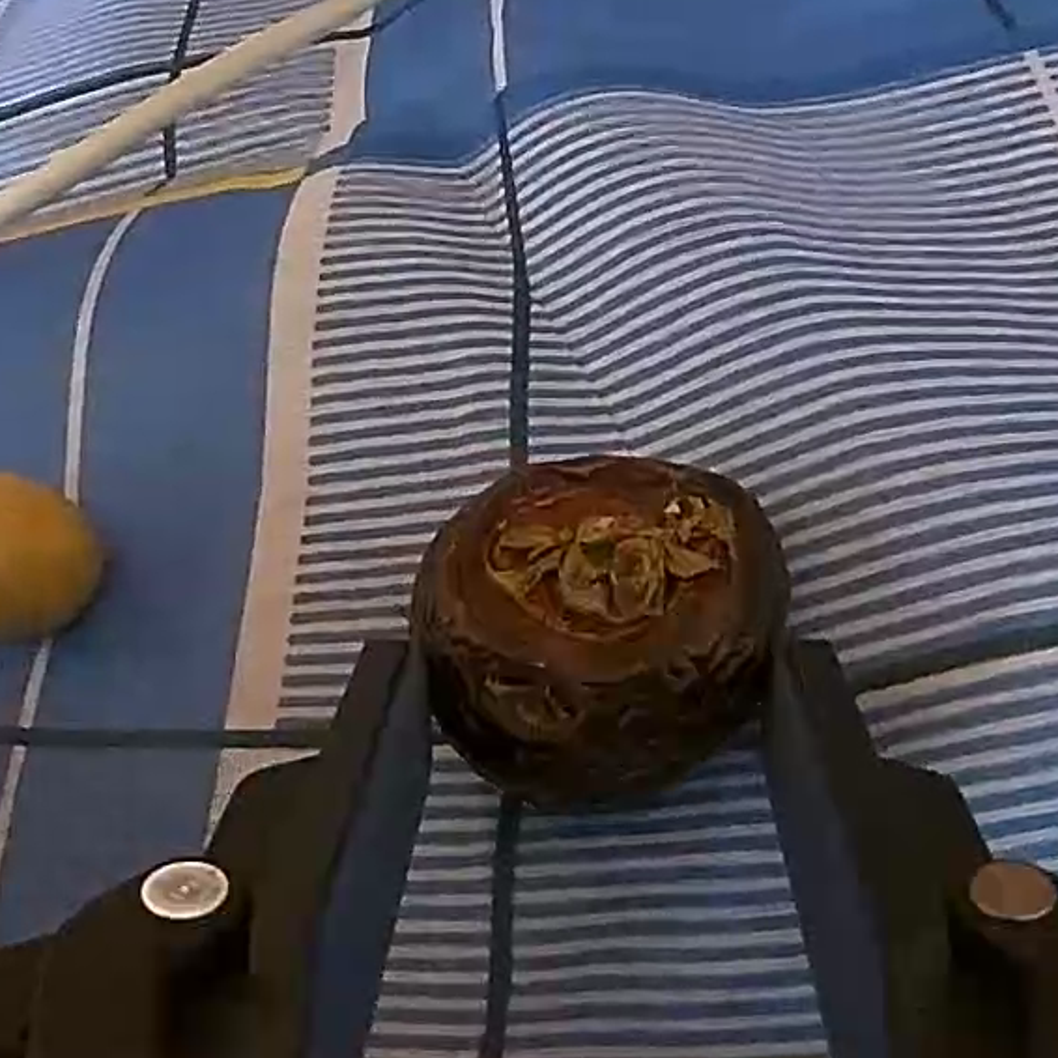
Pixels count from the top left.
Input: Claim one: the dark wrinkled fruit at <593, 608> sits left of the small yellow fruit at <32, 557>. Claim two: the dark wrinkled fruit at <593, 608> sits right of the small yellow fruit at <32, 557>. Which claim is false, the second claim or the first claim?
Output: The first claim.
Input: If a crop box centered on the dark wrinkled fruit at <593, 608> were slid until it was centered on the small yellow fruit at <32, 557>, would it slide right or left?
Output: Left.
